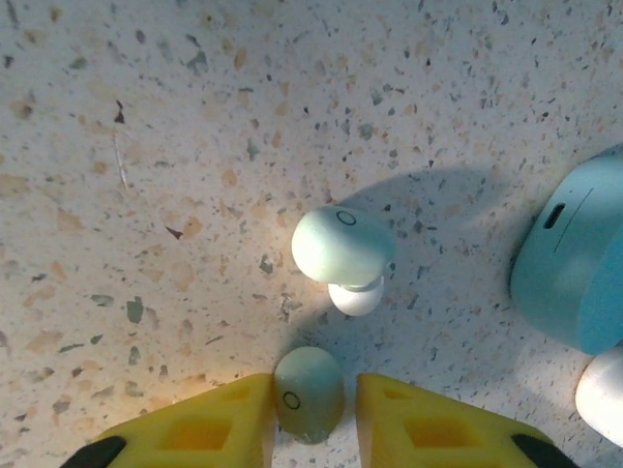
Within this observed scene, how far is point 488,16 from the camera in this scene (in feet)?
0.307

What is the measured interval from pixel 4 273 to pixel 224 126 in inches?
1.67

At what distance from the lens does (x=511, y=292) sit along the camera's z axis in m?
0.125

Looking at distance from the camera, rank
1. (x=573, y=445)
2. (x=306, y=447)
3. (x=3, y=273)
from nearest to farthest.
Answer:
(x=3, y=273) → (x=306, y=447) → (x=573, y=445)

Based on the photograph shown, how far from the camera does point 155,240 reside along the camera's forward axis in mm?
72

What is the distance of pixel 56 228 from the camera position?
2.53 inches

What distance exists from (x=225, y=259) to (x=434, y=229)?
0.180 feet

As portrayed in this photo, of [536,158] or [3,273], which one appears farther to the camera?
[536,158]

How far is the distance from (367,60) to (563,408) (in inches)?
6.83

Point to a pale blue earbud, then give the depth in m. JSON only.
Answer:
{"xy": [308, 392], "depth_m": 0.086}

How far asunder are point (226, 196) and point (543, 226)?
0.309 ft

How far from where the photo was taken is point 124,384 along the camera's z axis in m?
0.077

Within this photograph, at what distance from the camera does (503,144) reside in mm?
108

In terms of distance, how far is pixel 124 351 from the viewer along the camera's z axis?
75 millimetres

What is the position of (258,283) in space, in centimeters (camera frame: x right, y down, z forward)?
(-1.1, 1.0, 8.4)

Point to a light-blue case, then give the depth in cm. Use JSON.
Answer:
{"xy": [583, 264], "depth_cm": 10.5}

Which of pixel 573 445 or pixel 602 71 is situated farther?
pixel 573 445

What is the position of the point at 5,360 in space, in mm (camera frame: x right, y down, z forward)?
(-51, 21, 66)

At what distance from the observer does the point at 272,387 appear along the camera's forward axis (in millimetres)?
86
